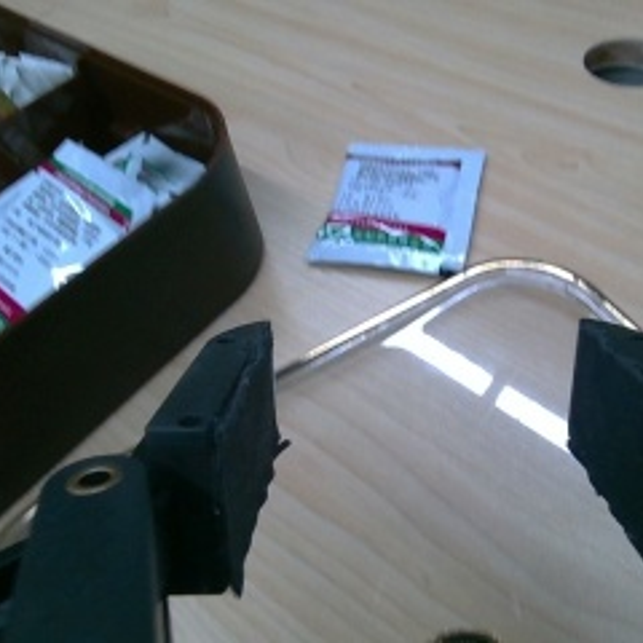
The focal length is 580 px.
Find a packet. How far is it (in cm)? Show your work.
Pixel: (397, 226)
Edge pixels: (336, 199), (471, 213)
Apparent size = sqrt((471 - 336)^2 + (213 - 199)^2) = 136 px
True size: about 6.4 cm
Distance = focal length * true size / apparent size = 580 * 6.4 / 136 = 27.3 cm
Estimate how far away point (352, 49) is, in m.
0.364
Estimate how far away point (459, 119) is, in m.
0.314
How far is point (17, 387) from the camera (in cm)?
18.4
